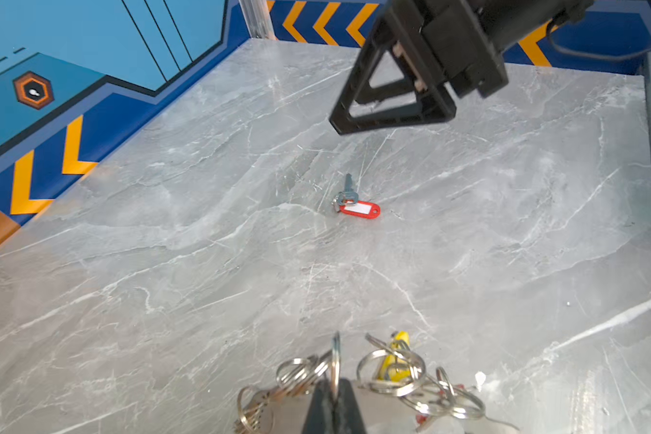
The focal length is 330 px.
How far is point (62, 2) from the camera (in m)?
0.461
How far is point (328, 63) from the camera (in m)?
0.607
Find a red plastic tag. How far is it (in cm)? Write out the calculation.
Pixel: (363, 209)
Opposite edges: (341, 205), (380, 212)
Span in the image = √((380 − 341)² + (212 − 205)²) = 40 px
Actual span ≈ 4.6 cm
Distance from the camera = focal length × actual span / span in the image = 330 × 4.6 / 40 = 37.9 cm
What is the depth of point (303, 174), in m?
0.432
